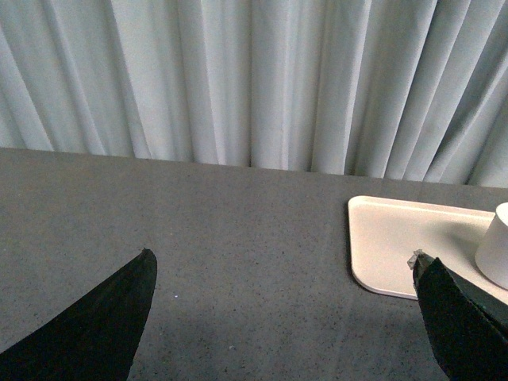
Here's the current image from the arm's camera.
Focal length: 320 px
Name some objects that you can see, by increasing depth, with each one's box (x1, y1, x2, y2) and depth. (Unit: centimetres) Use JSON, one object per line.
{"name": "white cup", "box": [475, 202, 508, 289], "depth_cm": 40.8}
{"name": "beige tray", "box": [348, 196, 508, 304], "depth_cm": 50.3}
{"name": "gray curtain", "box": [0, 0, 508, 187], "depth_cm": 56.6}

